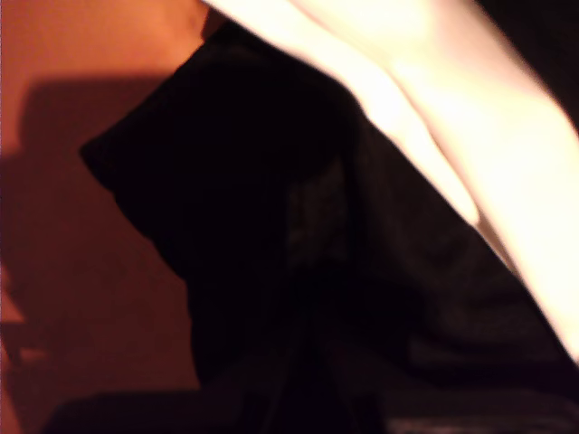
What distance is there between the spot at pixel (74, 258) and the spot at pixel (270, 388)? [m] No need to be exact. ~0.09 m
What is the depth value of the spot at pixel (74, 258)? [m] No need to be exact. ~0.13 m
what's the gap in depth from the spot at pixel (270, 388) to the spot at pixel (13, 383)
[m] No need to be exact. ~0.08 m
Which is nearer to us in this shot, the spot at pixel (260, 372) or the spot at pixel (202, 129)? The spot at pixel (260, 372)
